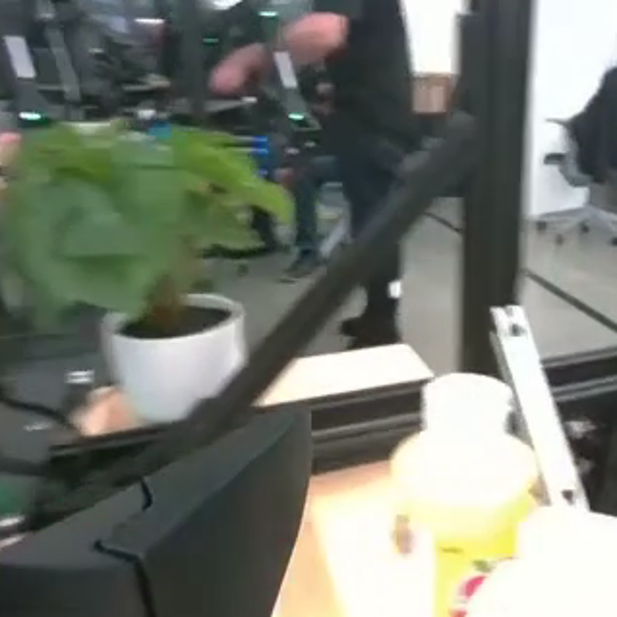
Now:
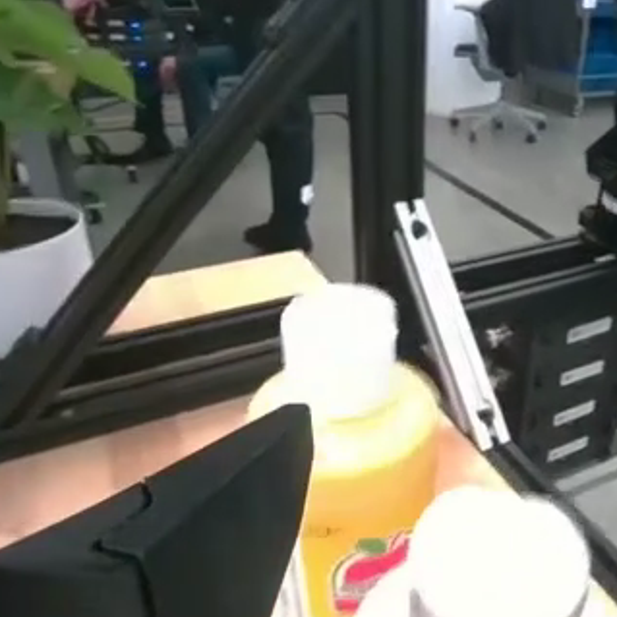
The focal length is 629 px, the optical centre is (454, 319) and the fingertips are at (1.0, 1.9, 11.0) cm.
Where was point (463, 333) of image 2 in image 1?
[552, 421]
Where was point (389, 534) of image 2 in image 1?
[497, 558]
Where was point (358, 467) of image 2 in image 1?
[481, 503]
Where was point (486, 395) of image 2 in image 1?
[571, 477]
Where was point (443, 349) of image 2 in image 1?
[533, 434]
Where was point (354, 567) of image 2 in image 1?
[470, 583]
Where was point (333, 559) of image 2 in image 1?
[455, 577]
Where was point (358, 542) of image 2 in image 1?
[475, 562]
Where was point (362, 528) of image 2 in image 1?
[479, 552]
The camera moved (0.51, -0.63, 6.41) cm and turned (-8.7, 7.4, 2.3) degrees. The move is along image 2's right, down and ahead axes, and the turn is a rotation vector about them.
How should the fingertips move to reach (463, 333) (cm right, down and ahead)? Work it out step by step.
Match in image 1: (552, 421)
Lens distortion: small
Without the rotation = (552, 421) rotated by (8.7, -7.4, -2.3) degrees = (471, 322)
Parallax in y = 322 - 333 = -11 px
Pixels from centre = 322 - 319 = 3 px
Depth = (focal length * move down - pixels from centre * move ahead) / parallax = (629 * (-0.63) - 3 * 6.41) / (-11) = (-396.27 - 19.23) / (-11) = -415.5 / (-11) = 37.8 cm
Right of the camera = (x - centre x) * depth / focal length = (463 - 454) * 37.8 / 629 = 0.5 cm
Down from the camera = (y - centre y) * depth / focal length = (333 - 319) * 37.8 / 629 = 0.8 cm
Offset = (right, down, depth) - fingertips = (0.5, 0.8, 37.8) - (1.0, 1.9, 11.0) = (-0.5, -1.1, 26.8) cm
If I closed now, would that point be between the fingertips? no
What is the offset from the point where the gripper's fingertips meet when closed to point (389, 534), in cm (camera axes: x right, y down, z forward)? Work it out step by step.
Match in image 1: (497, 558)
Lens distortion: small
Without the rotation = (497, 558) rotated by (8.7, -7.4, -2.3) degrees = (423, 453)
Parallax in y = 453 - 534 = -81 px
Pixels from centre = 453 - 319 = 134 px
Depth = (focal length * move down - pixels from centre * move ahead) / parallax = (629 * (-0.63) - 134 * 6.41) / (-81) = (-396.27 - 858.94) / (-81) = -1255.21 / (-81) = 15.5 cm
Right of the camera = (x - centre x) * depth / focal length = (389 - 454) * 15.5 / 629 = -1.6 cm
Down from the camera = (y - centre y) * depth / focal length = (534 - 319) * 15.5 / 629 = 5.3 cm
Offset = (right, down, depth) - fingertips = (-1.6, 5.3, 15.5) - (1.0, 1.9, 11.0) = (-2.6, 3.4, 4.5) cm
If I closed now, would that point be between the fingertips? no
